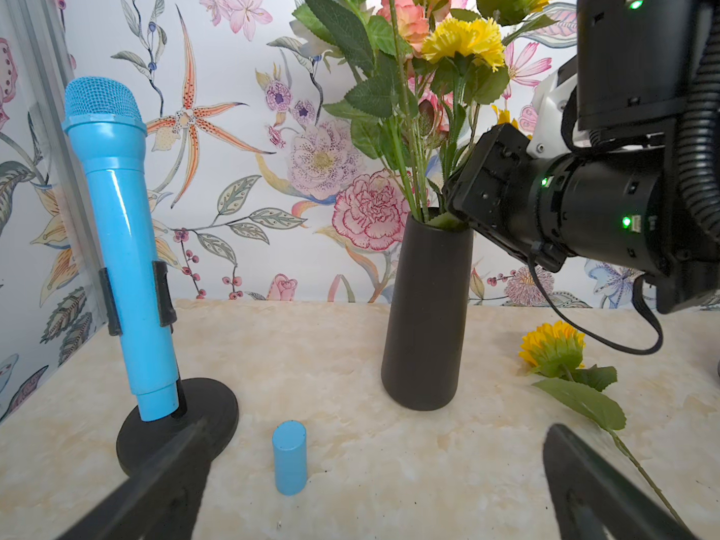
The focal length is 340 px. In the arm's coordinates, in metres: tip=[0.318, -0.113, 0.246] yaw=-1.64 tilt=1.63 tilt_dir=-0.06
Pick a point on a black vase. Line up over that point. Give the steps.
Black vase: pixel (424, 314)
Spot straight below the gripper: below the picture
Offset right in the picture: about 0.057 m
Offset up in the picture: about 0.234 m
Picture right, in the arm's axes = (cos(yaw), sin(yaw)) = (cos(-1.64), sin(-1.64)) = (-0.069, -0.998)
Picture up, in the arm's axes = (-sin(yaw), cos(yaw)) = (0.998, -0.069)
Move = offset right * picture right + offset up * picture up = 0.057 * (-0.069, -0.998) + 0.234 * (0.998, -0.069) = (0.230, -0.073) m
Target = tip + move = (0.318, -0.113) + (0.230, -0.073) = (0.548, -0.186) m
Length of the move = sqrt(0.230^2 + (-0.073)^2) = 0.241 m
Lined up before moving (within 0.02 m)? 0.241 >= 0.02, so no
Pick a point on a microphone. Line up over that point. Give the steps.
Microphone: pixel (121, 218)
Spot straight below the gripper: below the picture
Offset right in the picture: about -0.183 m
Offset up in the picture: about 0.165 m
Picture right, in the arm's axes = (cos(yaw), sin(yaw)) = (cos(-1.64), sin(-1.64)) = (-0.069, -0.998)
Picture up, in the arm's axes = (-sin(yaw), cos(yaw)) = (0.998, -0.069)
Move = offset right * picture right + offset up * picture up = -0.183 * (-0.069, -0.998) + 0.165 * (0.998, -0.069) = (0.177, 0.171) m
Target = tip + move = (0.318, -0.113) + (0.177, 0.171) = (0.495, 0.058) m
Length of the move = sqrt(0.177^2 + 0.171^2) = 0.246 m
Lined up before moving (within 0.02 m)? 0.246 >= 0.02, so no
